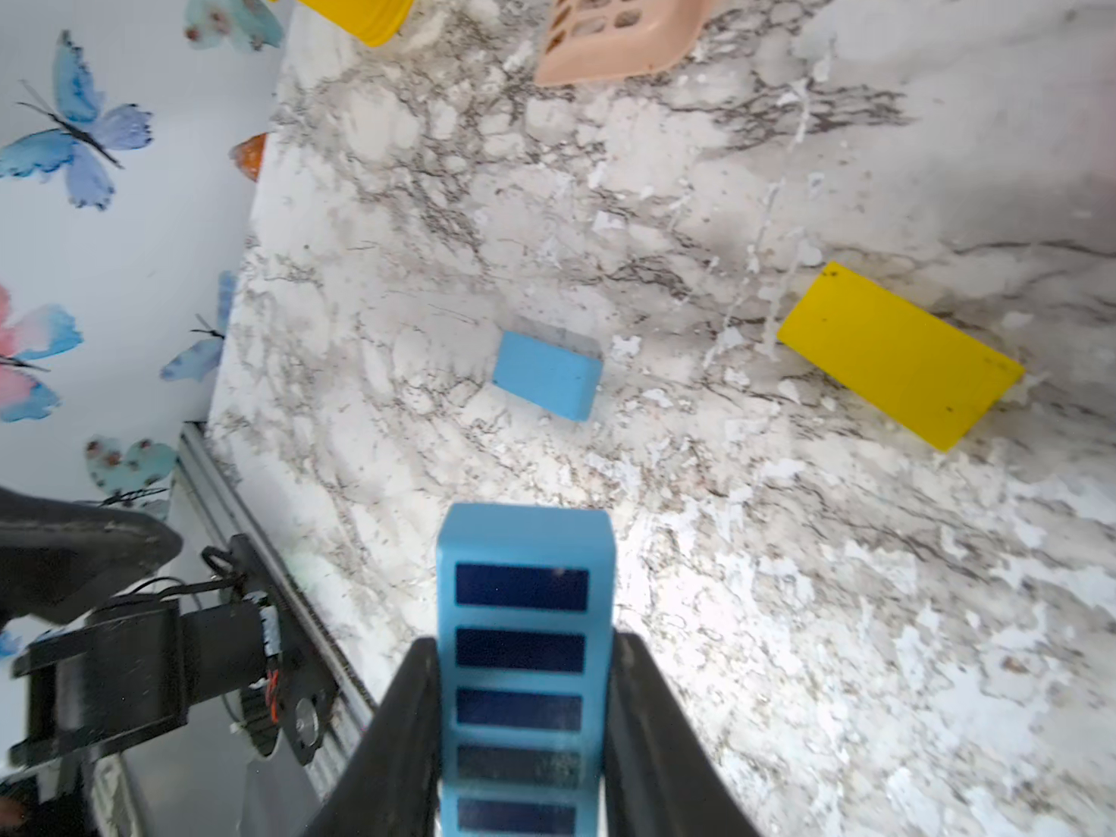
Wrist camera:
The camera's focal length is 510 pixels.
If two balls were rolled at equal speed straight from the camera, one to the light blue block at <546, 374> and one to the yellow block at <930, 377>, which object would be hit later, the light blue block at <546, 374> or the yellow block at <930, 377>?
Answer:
the light blue block
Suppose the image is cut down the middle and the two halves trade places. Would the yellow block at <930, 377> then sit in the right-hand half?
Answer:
no
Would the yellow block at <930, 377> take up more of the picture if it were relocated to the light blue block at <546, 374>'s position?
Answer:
no
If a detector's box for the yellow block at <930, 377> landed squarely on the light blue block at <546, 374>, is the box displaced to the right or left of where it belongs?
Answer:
left
